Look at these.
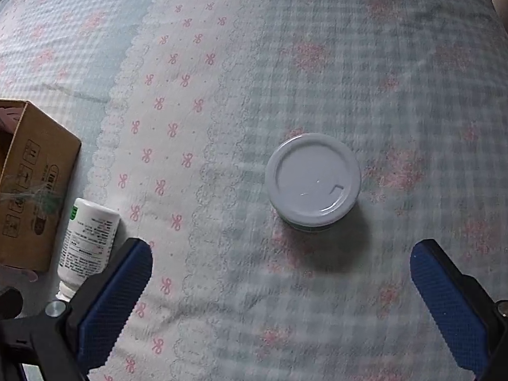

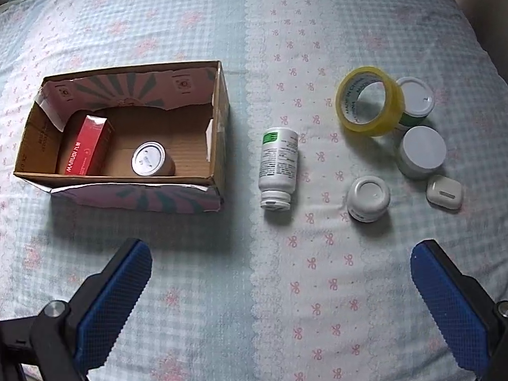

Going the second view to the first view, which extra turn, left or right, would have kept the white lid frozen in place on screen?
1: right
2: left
2
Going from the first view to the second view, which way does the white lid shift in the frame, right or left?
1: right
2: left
1
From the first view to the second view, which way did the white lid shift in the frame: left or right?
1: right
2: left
1
